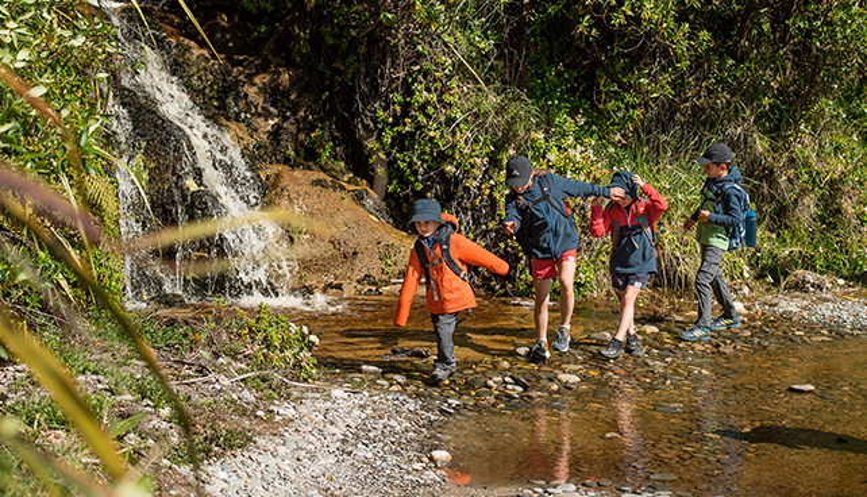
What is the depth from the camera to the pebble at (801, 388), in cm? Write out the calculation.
Opposite edges: (788, 389), (814, 387)
Real span across the view ≈ 21.4 cm
Span in pixels = √((814 - 788)² + (389 - 387)²) = 26 px
Focal length ≈ 720 px
Depth = focal length · real span / span in pixels = 720 · 21.4 / 26 = 592.6 cm
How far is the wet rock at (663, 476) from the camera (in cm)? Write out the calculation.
Opposite edges: (649, 477), (677, 477)
Real span across the view ≈ 16.5 cm
Span in pixels = 677 - 649 = 28 px
Depth = focal length · real span / span in pixels = 720 · 16.5 / 28 = 424.3 cm
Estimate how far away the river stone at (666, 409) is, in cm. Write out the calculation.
Opposite edges: (653, 408), (682, 408)
Real span across the view ≈ 21.8 cm
Span in pixels = 682 - 653 = 29 px
Depth = focal length · real span / span in pixels = 720 · 21.8 / 29 = 541.2 cm
